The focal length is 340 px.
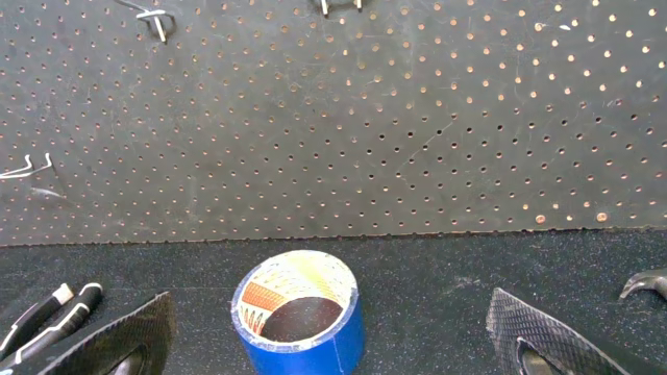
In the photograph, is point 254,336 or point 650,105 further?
point 650,105

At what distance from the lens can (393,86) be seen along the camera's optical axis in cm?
29.1

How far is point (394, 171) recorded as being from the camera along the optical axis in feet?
1.055

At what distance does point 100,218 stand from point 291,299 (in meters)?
0.273

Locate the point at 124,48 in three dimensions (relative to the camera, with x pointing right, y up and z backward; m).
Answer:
(-0.198, 0.136, -0.323)

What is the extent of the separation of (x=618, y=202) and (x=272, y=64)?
1.085 feet

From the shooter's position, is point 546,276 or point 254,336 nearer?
point 254,336

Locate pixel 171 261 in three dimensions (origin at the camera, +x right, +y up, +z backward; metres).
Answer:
(-0.175, -0.078, -0.372)

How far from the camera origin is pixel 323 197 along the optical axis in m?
0.346

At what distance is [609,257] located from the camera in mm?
286

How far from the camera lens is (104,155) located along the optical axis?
1.224 ft

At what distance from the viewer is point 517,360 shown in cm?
8.3

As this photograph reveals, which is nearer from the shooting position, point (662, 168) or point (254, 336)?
point (254, 336)

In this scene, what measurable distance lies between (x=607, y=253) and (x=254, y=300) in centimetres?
29.9

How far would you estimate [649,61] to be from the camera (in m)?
0.255

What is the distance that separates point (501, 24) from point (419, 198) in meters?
0.158

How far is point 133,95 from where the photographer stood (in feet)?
1.116

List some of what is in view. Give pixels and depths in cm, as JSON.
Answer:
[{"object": "pegboard", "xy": [417, 136], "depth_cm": 30.5}, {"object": "tape roll", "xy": [299, 314], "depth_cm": 28.6}]
